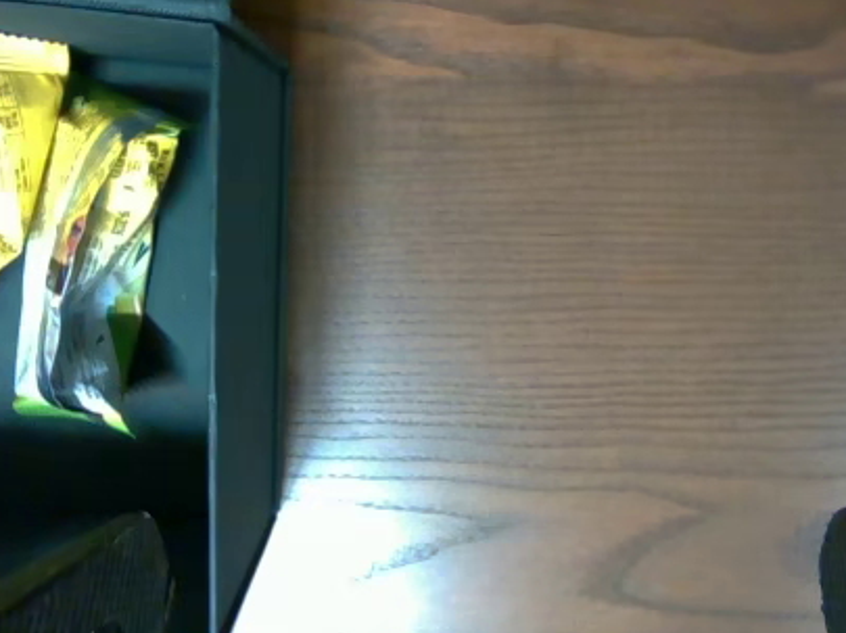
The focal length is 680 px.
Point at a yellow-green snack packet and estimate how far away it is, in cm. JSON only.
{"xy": [115, 143], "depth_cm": 21.6}
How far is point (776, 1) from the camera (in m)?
0.25
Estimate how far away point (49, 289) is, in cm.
21.5
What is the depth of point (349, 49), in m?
0.24
